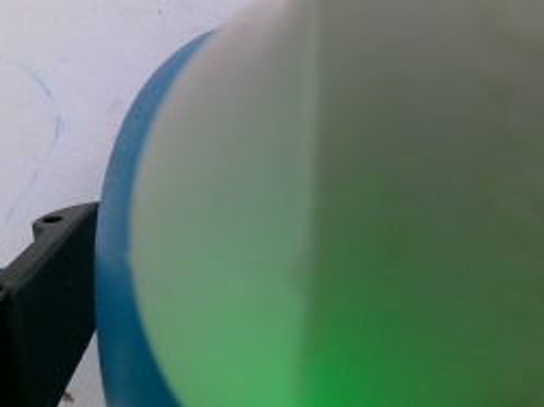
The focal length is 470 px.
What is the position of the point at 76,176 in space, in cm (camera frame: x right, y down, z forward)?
(-9.2, -1.3, 21.4)

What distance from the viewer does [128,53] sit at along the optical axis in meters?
0.232

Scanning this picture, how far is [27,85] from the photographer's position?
0.731 ft

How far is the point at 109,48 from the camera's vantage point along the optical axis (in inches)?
9.13

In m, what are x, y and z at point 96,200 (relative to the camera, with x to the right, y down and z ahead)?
(-0.082, -0.001, 0.212)

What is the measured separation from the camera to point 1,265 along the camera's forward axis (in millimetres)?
201

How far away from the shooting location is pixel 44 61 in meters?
0.227

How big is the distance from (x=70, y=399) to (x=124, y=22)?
18.2cm

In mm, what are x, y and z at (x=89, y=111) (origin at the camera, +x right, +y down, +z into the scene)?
(-88, -45, 223)

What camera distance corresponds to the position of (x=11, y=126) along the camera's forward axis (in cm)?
21.7

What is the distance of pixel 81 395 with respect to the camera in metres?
0.191

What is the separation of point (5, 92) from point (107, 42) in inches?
2.19

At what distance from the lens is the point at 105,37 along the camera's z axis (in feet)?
0.765

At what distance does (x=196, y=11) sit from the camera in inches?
9.51
